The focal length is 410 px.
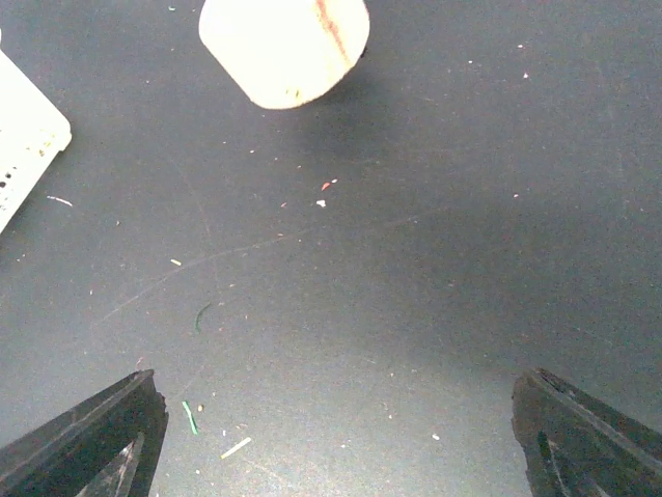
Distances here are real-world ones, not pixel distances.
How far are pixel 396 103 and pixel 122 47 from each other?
0.33m

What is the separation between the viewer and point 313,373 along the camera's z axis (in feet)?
0.81

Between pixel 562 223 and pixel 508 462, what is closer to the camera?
pixel 508 462

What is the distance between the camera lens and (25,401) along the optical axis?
32.3 cm

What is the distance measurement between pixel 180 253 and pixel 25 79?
8.79 inches

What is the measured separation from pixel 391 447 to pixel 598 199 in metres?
0.18

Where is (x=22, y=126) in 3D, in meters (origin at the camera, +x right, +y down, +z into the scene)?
(-0.284, -0.113, 0.366)

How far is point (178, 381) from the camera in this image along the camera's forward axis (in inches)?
10.95

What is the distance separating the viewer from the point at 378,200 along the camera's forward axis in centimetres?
26.8

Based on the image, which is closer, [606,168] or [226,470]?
[606,168]

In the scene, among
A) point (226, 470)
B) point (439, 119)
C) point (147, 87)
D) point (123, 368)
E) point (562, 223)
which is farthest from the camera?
point (147, 87)

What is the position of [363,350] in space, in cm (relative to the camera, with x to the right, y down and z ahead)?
(1.9, 6.0, 24.1)

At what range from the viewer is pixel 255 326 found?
0.27 meters

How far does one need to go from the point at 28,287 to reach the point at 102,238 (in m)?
0.09

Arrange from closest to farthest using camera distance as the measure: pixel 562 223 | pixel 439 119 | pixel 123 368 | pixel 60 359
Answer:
pixel 562 223, pixel 439 119, pixel 123 368, pixel 60 359

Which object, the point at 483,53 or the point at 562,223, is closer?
the point at 562,223

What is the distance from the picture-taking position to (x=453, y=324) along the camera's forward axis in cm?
22.8

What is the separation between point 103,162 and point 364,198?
26.8 centimetres

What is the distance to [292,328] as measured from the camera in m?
0.26

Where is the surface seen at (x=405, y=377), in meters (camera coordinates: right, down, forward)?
(0.042, 0.072, 0.228)

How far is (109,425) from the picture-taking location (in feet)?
0.24

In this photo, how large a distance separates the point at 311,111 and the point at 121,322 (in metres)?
0.22

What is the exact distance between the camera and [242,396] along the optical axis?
0.26 meters
